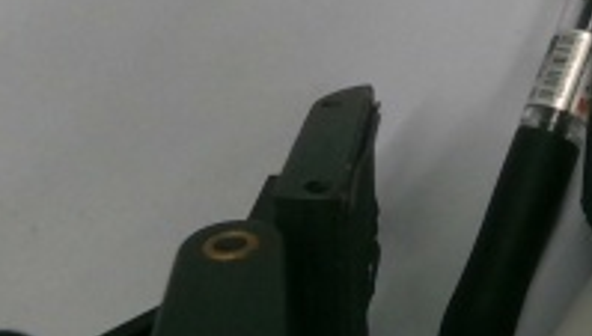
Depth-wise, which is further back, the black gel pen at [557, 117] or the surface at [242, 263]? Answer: the black gel pen at [557, 117]
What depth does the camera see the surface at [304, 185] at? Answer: 74 millimetres
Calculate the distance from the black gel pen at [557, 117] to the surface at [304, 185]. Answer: 55 millimetres
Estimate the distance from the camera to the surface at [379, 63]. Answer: 126 millimetres
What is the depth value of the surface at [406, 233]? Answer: 118 millimetres
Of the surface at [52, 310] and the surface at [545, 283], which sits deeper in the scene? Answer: the surface at [52, 310]
